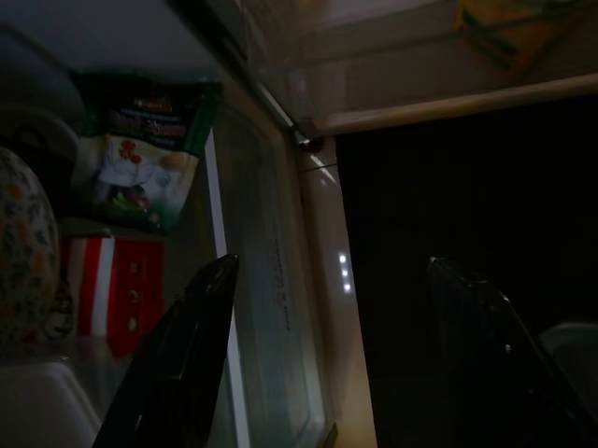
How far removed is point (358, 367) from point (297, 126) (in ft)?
1.356

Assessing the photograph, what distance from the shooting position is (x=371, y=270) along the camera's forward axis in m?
0.633

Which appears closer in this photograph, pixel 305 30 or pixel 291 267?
pixel 305 30

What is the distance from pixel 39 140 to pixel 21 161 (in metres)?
0.065

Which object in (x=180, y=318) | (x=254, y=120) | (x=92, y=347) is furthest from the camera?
(x=254, y=120)

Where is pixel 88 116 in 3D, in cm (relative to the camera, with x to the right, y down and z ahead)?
(-22.8, -11.5, 40.5)

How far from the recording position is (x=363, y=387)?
0.617 metres

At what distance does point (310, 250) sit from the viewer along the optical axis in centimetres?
66.1

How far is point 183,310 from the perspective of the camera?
3.22 inches

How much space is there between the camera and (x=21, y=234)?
342 millimetres

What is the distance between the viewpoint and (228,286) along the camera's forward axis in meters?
0.098

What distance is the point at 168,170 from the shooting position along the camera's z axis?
396mm

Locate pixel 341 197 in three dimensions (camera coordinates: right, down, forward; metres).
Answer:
(0.068, -0.046, 0.661)

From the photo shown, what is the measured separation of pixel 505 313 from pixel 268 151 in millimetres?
540

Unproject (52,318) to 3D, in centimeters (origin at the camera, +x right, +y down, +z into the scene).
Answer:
(-23.4, 8.9, 35.8)

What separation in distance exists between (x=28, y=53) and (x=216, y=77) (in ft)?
0.557

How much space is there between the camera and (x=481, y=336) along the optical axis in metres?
0.079

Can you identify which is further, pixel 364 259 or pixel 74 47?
pixel 364 259

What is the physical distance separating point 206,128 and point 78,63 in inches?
5.26

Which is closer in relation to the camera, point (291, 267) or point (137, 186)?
point (137, 186)

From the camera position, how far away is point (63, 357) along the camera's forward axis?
30.7 centimetres

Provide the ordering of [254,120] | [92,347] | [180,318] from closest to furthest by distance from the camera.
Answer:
[180,318], [92,347], [254,120]
